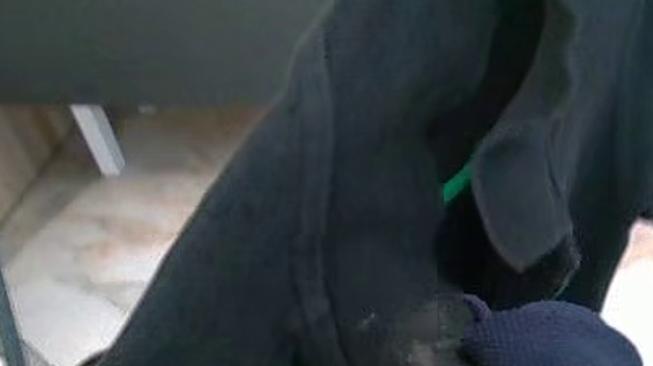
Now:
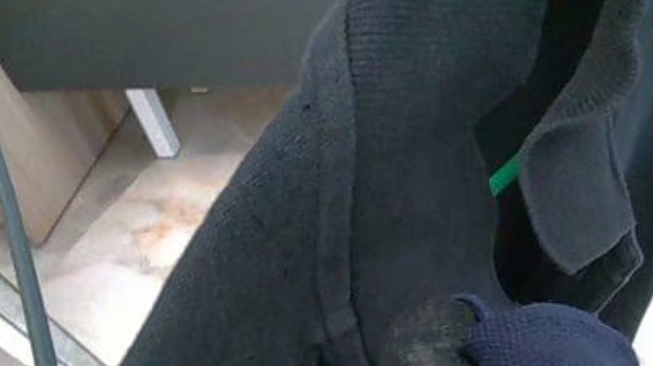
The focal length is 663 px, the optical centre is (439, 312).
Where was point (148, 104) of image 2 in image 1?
[94, 122]
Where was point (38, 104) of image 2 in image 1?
out of view
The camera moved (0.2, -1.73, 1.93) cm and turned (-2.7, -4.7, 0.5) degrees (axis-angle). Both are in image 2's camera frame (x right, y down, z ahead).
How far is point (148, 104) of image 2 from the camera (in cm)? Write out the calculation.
Match in image 1: (94, 122)
Lens distortion: small
Without the rotation = (94, 122) rotated by (2.7, 4.7, -0.5) degrees = (154, 98)
Disparity in x = 154 - 148 = 6 px, too small to triangulate
Estimated depth: about 122.7 cm
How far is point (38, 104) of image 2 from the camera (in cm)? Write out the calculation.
Match in image 1: out of view, so can't triangulate
Estimated depth: about 114.0 cm
